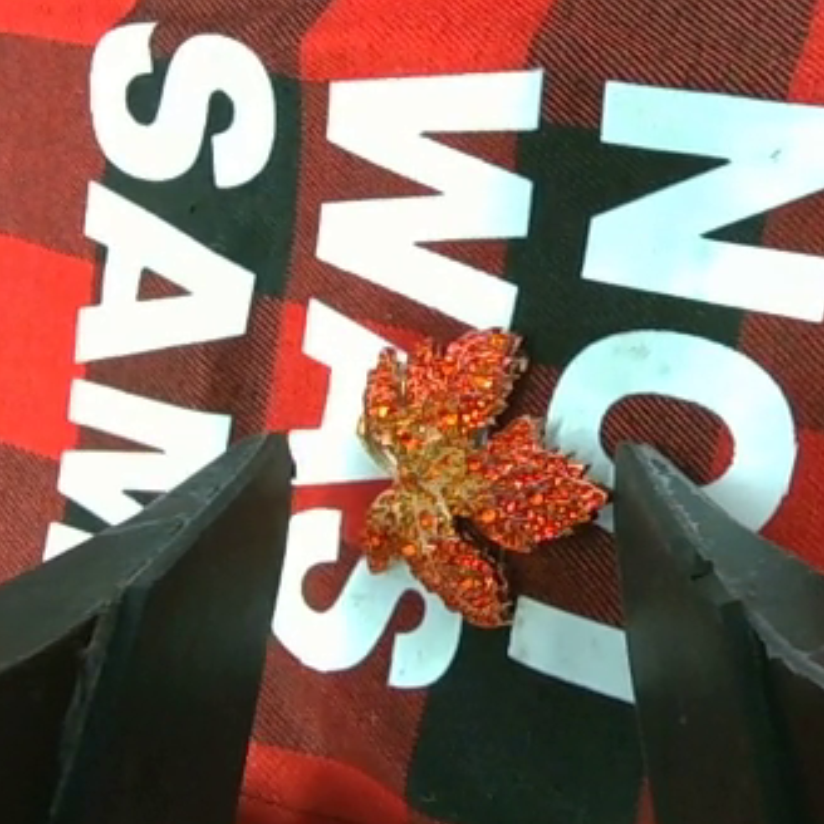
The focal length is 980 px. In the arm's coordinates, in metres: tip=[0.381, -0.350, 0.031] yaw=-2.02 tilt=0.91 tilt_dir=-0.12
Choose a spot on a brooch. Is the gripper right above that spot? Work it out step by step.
Brooch: at (473, 488)
Going straight down, the gripper lands at: (463, 458)
Gap right in the picture ≈ 0.002 m
Gap up in the picture ≈ -0.004 m
Picture right, in the arm's axes = (cos(yaw), sin(yaw)) = (cos(-2.02), sin(-2.02)) = (-0.434, -0.901)
Picture up, in the arm's axes = (-sin(yaw), cos(yaw)) = (0.901, -0.434)
Move = gap right × picture right + gap up × picture up = 0.002 × (-0.434, -0.901) + (-0.004) × (0.901, -0.434) = (-0.004, 0.000) m
New position = tip + move = (0.381, -0.350) + (-0.004, 0.000) = (0.377, -0.350) m
Distance to move = √((-0.004)² + 0.000²) = 0.004 m
Lined up (within 0.02 m)? 0.004 < 0.02, so yes
